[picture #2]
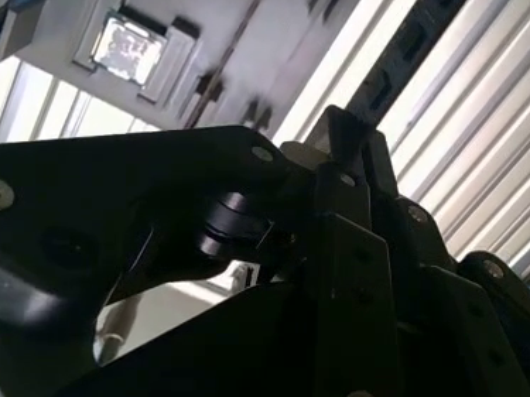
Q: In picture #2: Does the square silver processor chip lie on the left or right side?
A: left
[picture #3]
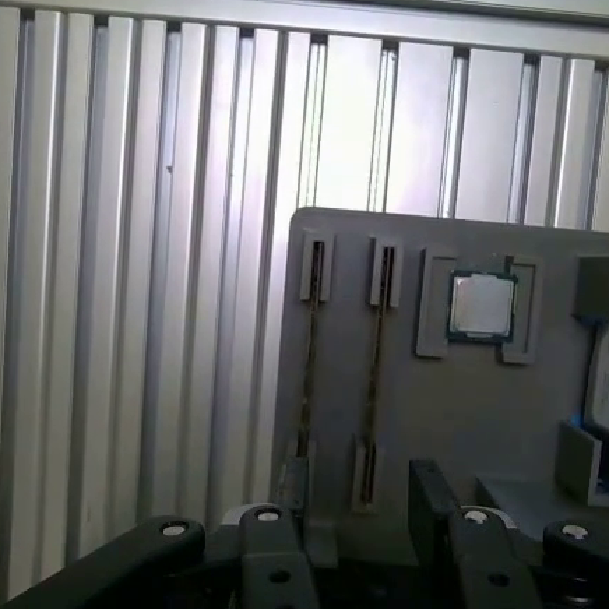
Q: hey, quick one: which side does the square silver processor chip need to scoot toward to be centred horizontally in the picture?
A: left
